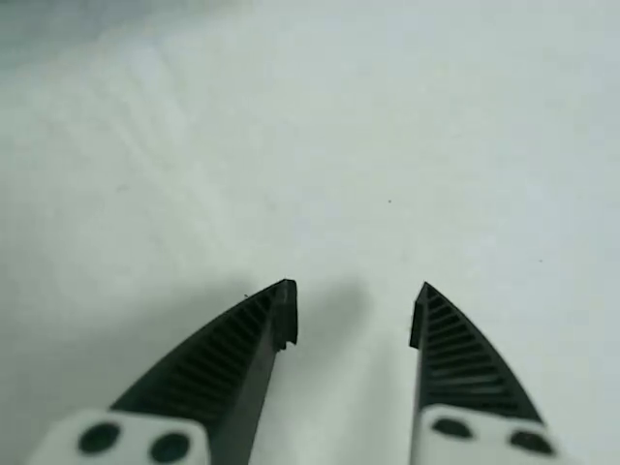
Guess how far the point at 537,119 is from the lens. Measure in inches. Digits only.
6.1
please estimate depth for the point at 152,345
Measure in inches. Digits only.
5.3
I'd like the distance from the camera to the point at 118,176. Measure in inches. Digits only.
5.5
